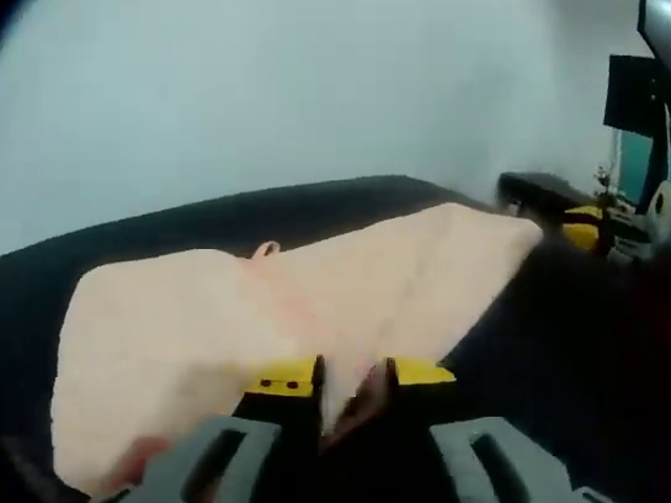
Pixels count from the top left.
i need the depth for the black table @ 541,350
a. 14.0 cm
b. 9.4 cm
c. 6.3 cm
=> a
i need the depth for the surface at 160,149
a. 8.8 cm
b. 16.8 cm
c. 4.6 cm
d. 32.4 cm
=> d
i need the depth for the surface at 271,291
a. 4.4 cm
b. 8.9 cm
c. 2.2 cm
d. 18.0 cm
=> d
